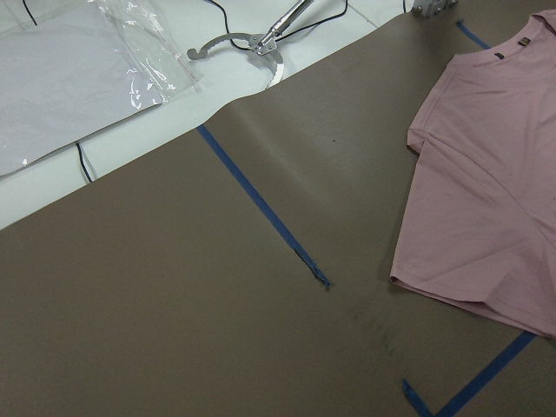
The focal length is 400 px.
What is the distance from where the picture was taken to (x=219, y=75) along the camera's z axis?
67.9cm

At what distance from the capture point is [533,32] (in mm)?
576

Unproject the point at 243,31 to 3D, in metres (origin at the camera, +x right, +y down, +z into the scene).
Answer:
(-0.063, -0.325, 0.731)

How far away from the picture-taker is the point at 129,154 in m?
0.603

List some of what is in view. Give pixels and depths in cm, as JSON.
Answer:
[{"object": "plastic bag", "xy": [78, 69], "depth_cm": 67.7}]

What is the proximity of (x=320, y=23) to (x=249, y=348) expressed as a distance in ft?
1.997

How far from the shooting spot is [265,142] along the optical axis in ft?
1.596

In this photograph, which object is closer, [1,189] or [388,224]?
[388,224]

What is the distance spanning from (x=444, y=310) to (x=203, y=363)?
23.5 cm

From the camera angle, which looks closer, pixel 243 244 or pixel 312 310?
pixel 312 310

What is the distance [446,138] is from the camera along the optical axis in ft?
1.608

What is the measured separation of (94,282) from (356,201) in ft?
0.945

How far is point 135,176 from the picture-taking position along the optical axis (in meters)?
0.464

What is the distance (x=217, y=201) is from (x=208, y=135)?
0.308 ft

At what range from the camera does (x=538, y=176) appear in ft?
1.526

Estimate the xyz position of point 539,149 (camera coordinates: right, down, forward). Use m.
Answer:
(0.312, -0.073, 0.482)

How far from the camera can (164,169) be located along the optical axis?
468 mm

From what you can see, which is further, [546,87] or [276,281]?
[546,87]
